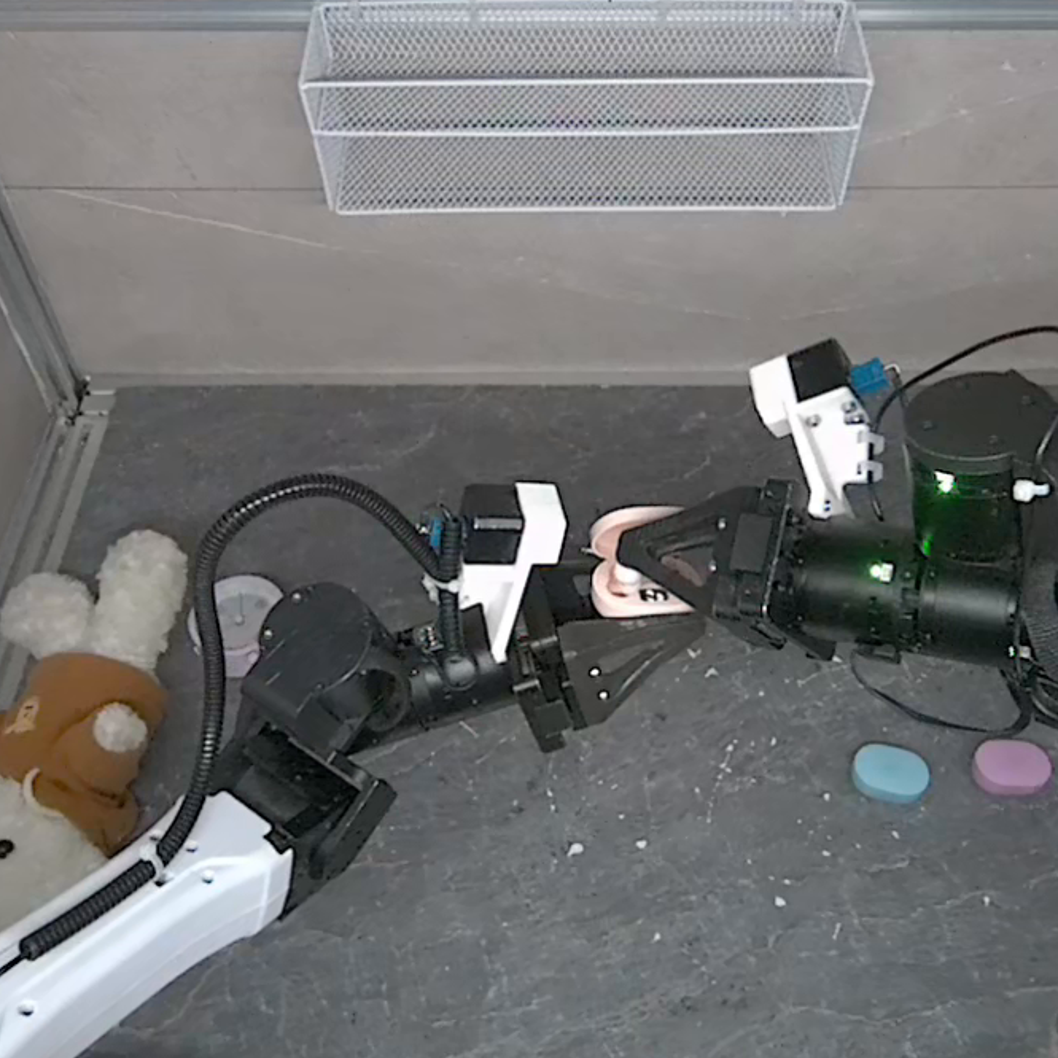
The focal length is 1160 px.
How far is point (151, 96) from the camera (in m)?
1.010
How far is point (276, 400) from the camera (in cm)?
122.5
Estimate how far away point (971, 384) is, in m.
0.460
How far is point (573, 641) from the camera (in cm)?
59.0
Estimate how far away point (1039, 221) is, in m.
1.108
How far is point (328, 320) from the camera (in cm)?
120.6
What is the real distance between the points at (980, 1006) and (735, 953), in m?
0.178
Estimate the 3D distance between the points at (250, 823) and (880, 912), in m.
0.525
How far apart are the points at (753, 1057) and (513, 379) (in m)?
0.695
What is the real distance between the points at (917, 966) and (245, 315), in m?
0.867
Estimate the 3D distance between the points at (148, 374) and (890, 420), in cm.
79.6
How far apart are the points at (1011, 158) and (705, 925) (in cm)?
72.7
